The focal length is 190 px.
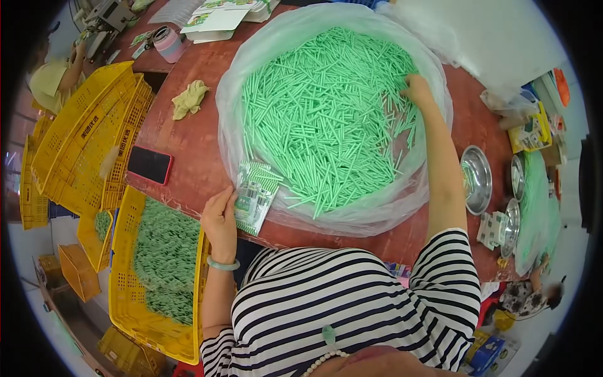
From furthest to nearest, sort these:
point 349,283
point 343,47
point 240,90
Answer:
point 343,47, point 240,90, point 349,283

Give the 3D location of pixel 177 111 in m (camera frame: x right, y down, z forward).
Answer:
(-0.306, -0.183, 0.385)

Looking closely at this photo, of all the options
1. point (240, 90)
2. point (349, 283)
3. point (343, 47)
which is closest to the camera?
point (349, 283)

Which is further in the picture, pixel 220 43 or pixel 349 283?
pixel 220 43

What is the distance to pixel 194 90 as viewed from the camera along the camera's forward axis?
38.1 centimetres

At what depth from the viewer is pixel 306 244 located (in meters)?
0.398

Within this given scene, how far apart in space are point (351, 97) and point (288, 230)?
32.1 centimetres

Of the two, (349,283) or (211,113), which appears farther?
(211,113)

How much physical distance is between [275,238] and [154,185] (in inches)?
13.05

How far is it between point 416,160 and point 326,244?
298 mm

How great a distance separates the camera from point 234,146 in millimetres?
376

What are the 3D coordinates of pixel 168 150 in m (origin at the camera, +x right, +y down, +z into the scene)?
(-0.327, -0.083, 0.392)

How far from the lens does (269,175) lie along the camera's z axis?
1.264ft

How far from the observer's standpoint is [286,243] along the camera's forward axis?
1.304 feet

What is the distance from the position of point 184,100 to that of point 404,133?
566 millimetres

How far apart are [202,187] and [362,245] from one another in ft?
1.267

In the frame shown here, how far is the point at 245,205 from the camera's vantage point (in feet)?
1.267

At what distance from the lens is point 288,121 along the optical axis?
1.166 ft

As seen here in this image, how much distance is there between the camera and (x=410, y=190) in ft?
1.305

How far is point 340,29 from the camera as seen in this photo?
1.310ft

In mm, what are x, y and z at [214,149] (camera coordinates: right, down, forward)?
(-195, -80, 403)

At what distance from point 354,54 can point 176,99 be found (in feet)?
1.558
